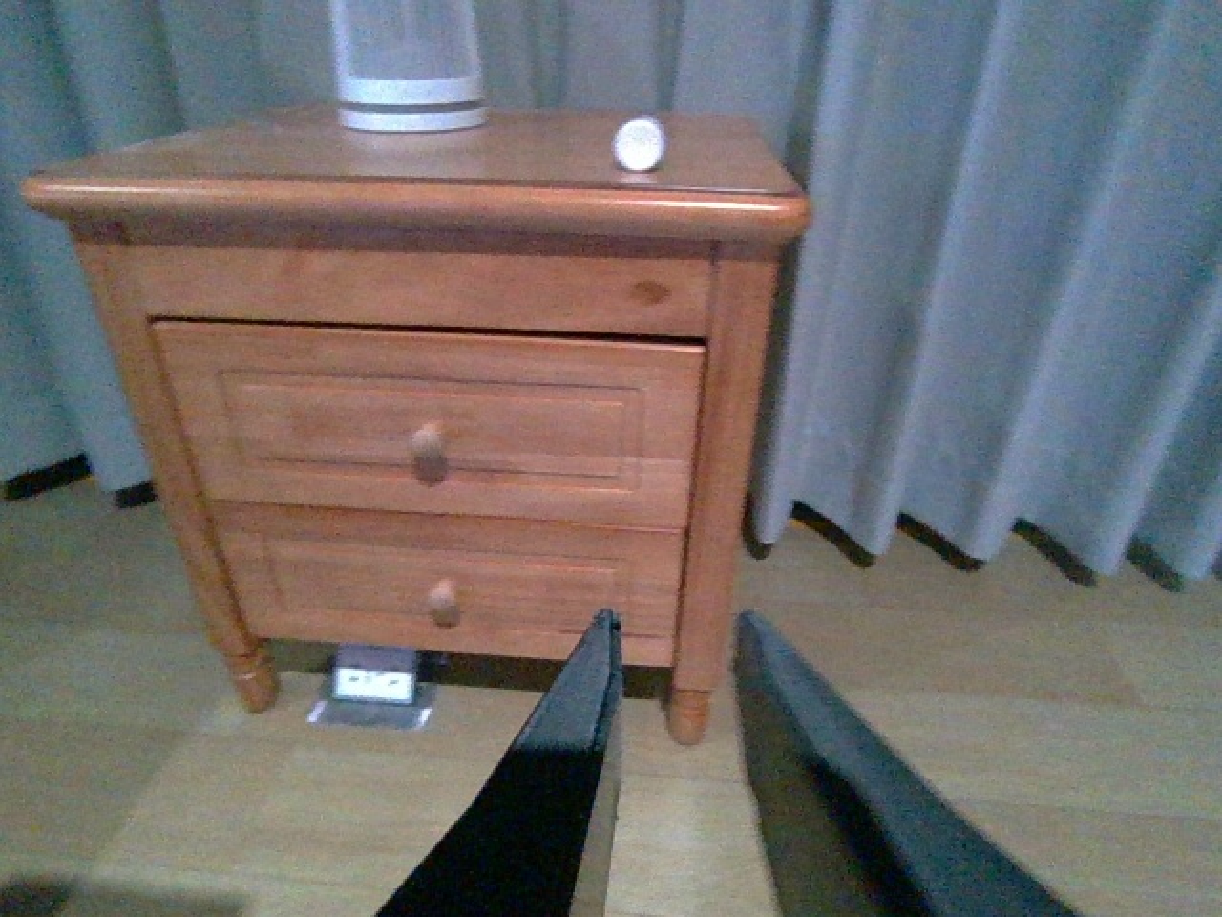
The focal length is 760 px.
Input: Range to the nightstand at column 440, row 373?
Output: About 52.6 cm.
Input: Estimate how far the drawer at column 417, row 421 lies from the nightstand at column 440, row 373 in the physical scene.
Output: About 4.4 cm.
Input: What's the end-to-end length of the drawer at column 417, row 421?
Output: About 38.1 cm.
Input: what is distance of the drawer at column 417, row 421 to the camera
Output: About 54.8 cm.
